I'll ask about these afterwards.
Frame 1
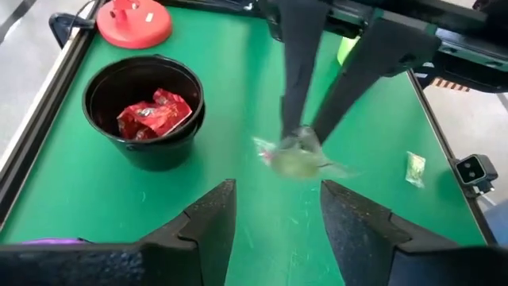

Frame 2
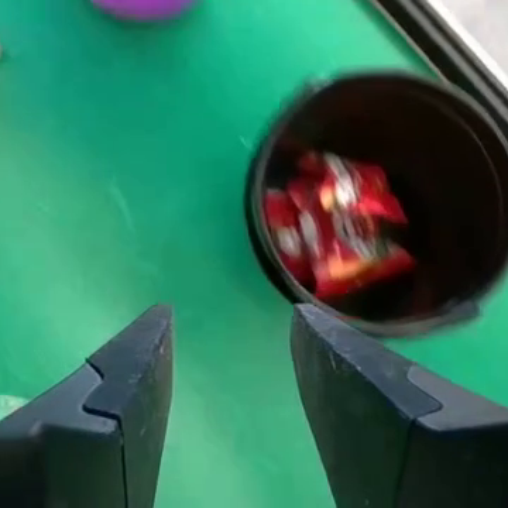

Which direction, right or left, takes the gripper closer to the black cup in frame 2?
right
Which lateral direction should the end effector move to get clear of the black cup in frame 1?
right
